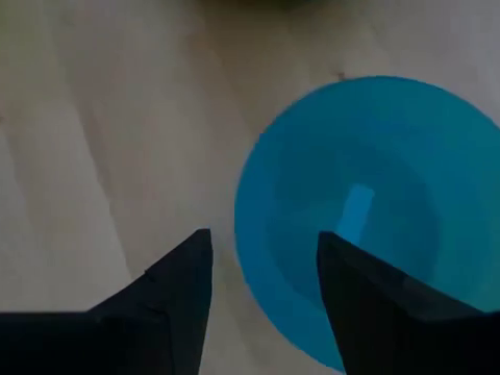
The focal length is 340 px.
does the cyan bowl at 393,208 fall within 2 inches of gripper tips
No
